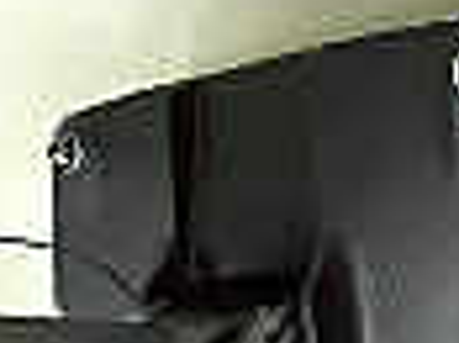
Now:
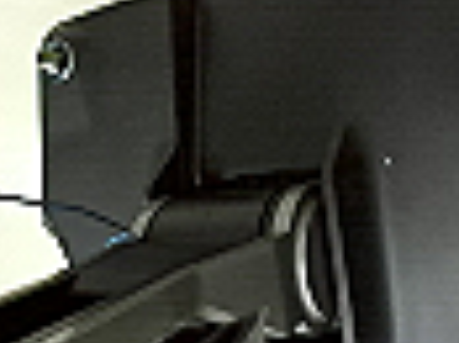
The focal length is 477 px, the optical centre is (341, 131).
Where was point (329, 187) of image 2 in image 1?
[309, 311]
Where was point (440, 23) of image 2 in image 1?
[420, 146]
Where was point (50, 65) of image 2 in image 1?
[60, 156]
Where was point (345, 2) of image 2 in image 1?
[329, 118]
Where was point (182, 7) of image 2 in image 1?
[181, 104]
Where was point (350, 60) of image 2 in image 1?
[334, 177]
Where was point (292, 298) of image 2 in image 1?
out of view
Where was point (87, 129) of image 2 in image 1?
[94, 218]
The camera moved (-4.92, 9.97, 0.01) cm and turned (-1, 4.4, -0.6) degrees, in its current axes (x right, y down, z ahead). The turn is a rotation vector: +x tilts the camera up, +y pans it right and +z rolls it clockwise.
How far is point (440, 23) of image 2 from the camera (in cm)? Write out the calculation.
Same point in image 1: (420, 146)
Lens distortion: small
Corrected for the turn = (420, 146) rotated by (1, -4.4, 0.6) degrees = (383, 138)
Shift in y = 138 - 23 = 115 px
Pixels from centre = 138 - 131 = 7 px
Depth = (focal length * move down - pixels from centre * move ahead) / shift = (477 * 9.97 - 7 * 0.01) / 115 = (4755.69 - 0.07) / 115 = 4755.62 / 115 = 41.4 cm
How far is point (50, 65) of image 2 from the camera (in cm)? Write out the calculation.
Same point in image 1: (60, 156)
Lens distortion: small
Corrected for the turn = (60, 156) rotated by (1, -4.4, 0.6) degrees = (8, 145)
Shift in y = 145 - 65 = 80 px
Pixels from centre = 145 - 131 = 14 px
Depth = (focal length * move down - pixels from centre * move ahead) / shift = (477 * 9.97 - 14 * 0.01) / 80 = (4755.69 - 0.14) / 80 = 4755.55 / 80 = 59.4 cm
